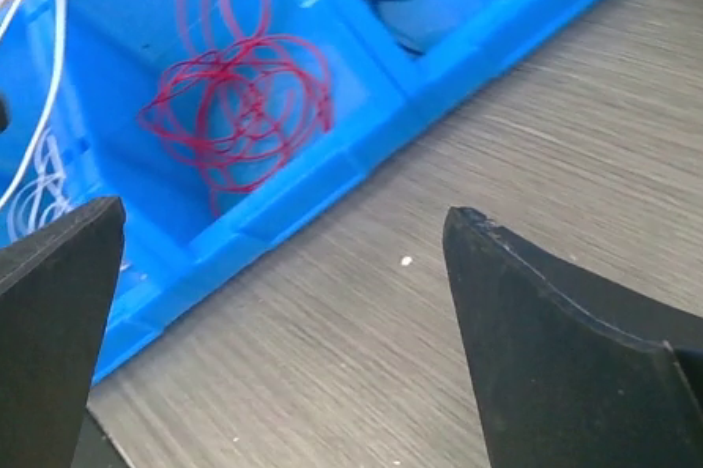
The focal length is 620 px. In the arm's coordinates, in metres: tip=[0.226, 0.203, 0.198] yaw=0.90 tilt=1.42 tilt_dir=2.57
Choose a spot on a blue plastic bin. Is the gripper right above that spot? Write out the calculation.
Blue plastic bin: at (516, 11)
Going straight down, the gripper lands at: (485, 354)
Gap right in the image: about 0.051 m
Gap up in the image: about 0.141 m
Image right, in the arm's axes = (cos(yaw), sin(yaw)) = (cos(0.90), sin(0.90)) = (0.622, 0.783)
Image up, in the arm's axes = (-sin(yaw), cos(yaw)) = (-0.783, 0.622)
Move = gap right * image right + gap up * image up = 0.051 * (0.622, 0.783) + 0.141 * (-0.783, 0.622) = (-0.079, 0.128) m
Target = tip + move = (0.226, 0.203) + (-0.079, 0.128) = (0.147, 0.331) m
Distance to move = sqrt((-0.079)^2 + 0.128^2) = 0.150 m
Lined up (within 0.02 m)? 0.150 >= 0.02, so no
